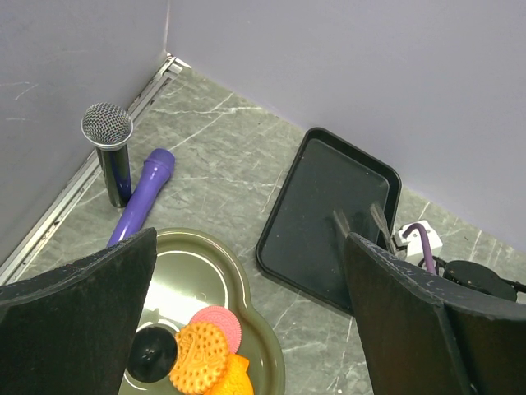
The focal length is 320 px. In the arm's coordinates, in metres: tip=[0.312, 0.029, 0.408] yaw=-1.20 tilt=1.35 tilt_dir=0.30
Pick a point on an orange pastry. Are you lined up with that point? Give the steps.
Orange pastry: pixel (200, 368)
Where the gripper would land if lowered vertically: (200, 291)
Offset right in the image ≈ 0.001 m
Offset up in the image ≈ -0.057 m
Image right, in the arm's axes = (cos(yaw), sin(yaw)) = (cos(-1.20), sin(-1.20)) = (0.362, -0.932)
Image up, in the arm's axes = (-sin(yaw), cos(yaw)) = (0.932, 0.362)
Move = offset right × image right + offset up × image up = 0.001 × (0.362, -0.932) + (-0.057) × (0.932, 0.362) = (-0.053, -0.022) m
Goal = tip + move = (0.312, 0.029) + (-0.053, -0.022) = (0.259, 0.007) m
Distance to move = √((-0.053)² + (-0.022)²) = 0.057 m
Lined up (within 0.02 m)? 0.057 ≥ 0.02, so no
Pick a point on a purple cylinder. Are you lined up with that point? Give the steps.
Purple cylinder: pixel (159, 164)
Where the gripper would land if lowered vertically: (200, 291)
Offset right in the image ≈ -0.058 m
Offset up in the image ≈ 0.234 m
Image right, in the arm's axes = (cos(yaw), sin(yaw)) = (cos(-1.20), sin(-1.20)) = (0.362, -0.932)
Image up, in the arm's axes = (-sin(yaw), cos(yaw)) = (0.932, 0.362)
Move = offset right × image right + offset up × image up = -0.058 × (0.362, -0.932) + 0.234 × (0.932, 0.362) = (0.197, 0.139) m
Goal = tip + move = (0.312, 0.029) + (0.197, 0.139) = (0.509, 0.168) m
Distance to move = √(0.197² + 0.139²) = 0.241 m
Lined up (within 0.02 m)? 0.241 ≥ 0.02, so no
